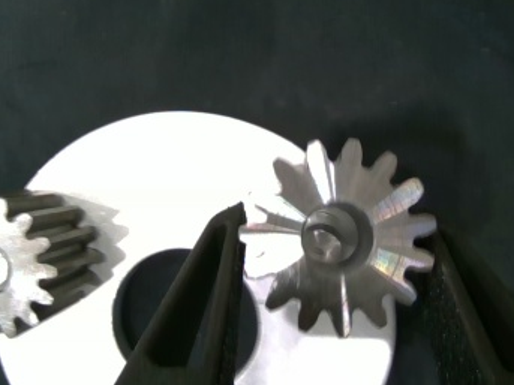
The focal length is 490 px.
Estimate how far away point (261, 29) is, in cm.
15.4
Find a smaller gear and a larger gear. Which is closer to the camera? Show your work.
Smaller gear: pixel (9, 258), depth ≈ 13.6 cm
Larger gear: pixel (339, 208), depth ≈ 10.5 cm
Depths: 10.5 < 13.6
Answer: larger gear
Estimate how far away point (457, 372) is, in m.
0.09
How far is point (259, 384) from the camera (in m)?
0.16
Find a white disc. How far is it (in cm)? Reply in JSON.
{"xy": [159, 170], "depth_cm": 15.4}
